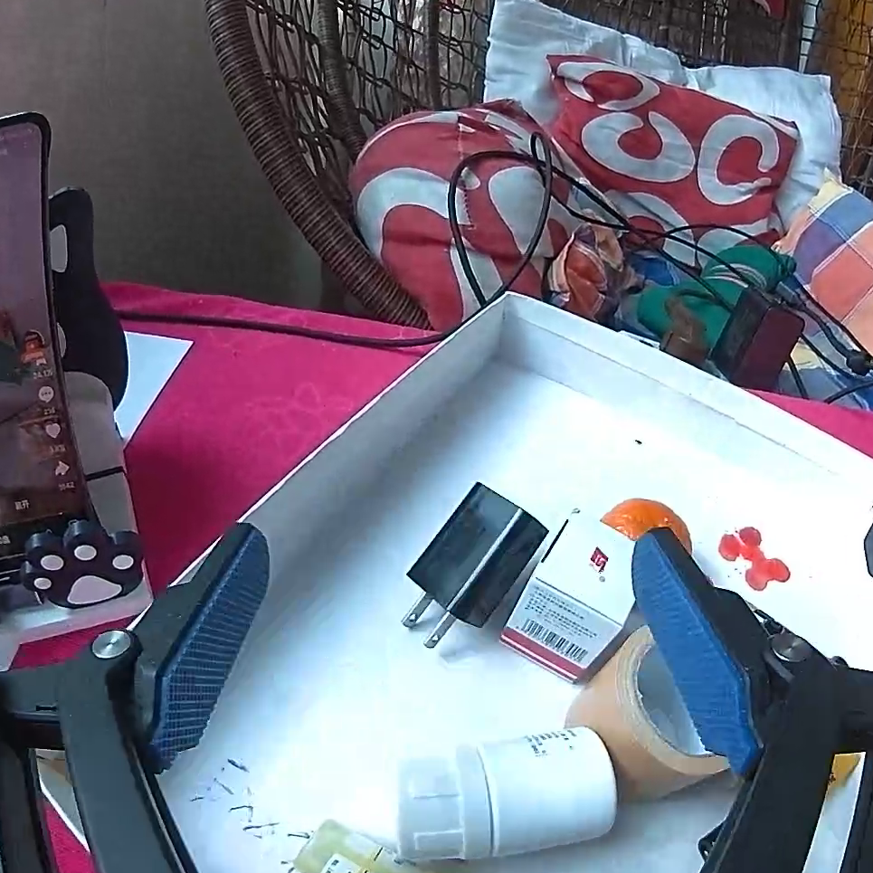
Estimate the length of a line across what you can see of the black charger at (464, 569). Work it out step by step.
True span ≈ 3.2 cm
Edges: (430, 543), (503, 599)
Span in pixels = √((503 - 430)² + (599 - 543)²) = 92 px
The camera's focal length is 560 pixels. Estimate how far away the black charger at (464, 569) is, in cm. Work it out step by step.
Depth = focal length · true span / span in pixels = 560 · 3.2 / 92 = 19.5 cm
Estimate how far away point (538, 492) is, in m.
0.246
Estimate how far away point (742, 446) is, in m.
0.268
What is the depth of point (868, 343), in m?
0.439
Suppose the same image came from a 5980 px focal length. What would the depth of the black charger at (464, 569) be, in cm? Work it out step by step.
Depth = focal length · true span / span in pixels = 5980 · 3.2 / 92 = 208.0 cm
